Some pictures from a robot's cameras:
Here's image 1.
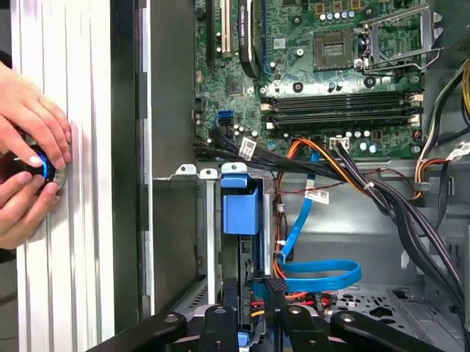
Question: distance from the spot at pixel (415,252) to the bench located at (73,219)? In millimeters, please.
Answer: About 389 mm

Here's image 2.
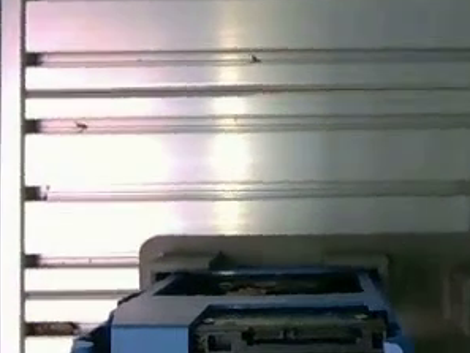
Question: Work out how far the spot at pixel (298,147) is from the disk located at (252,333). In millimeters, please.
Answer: About 171 mm

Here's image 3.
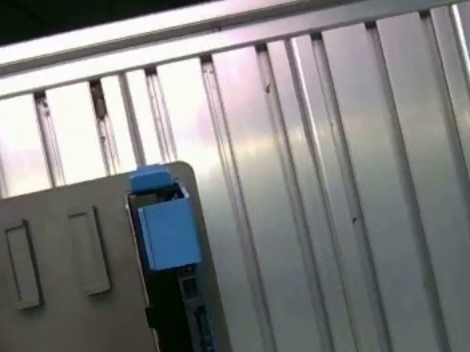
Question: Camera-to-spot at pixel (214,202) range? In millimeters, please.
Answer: About 371 mm

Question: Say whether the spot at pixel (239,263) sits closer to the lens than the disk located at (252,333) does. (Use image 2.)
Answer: No

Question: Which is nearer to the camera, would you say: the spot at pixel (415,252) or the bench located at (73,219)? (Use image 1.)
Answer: The spot at pixel (415,252)

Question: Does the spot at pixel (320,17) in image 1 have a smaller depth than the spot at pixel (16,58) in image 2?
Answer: Yes

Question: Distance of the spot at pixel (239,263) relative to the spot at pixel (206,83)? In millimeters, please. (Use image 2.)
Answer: About 109 mm

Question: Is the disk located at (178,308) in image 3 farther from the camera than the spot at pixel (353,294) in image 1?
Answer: No

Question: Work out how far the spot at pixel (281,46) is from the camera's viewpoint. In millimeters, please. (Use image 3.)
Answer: About 388 mm

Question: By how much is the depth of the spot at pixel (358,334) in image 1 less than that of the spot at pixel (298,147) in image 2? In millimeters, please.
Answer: 274 mm

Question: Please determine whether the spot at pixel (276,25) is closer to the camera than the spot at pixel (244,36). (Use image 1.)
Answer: No

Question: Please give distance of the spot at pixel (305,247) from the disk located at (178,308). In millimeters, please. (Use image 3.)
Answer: About 185 mm

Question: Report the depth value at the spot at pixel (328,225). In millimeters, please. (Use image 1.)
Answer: About 337 mm

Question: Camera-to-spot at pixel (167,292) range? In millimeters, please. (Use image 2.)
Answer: About 299 mm

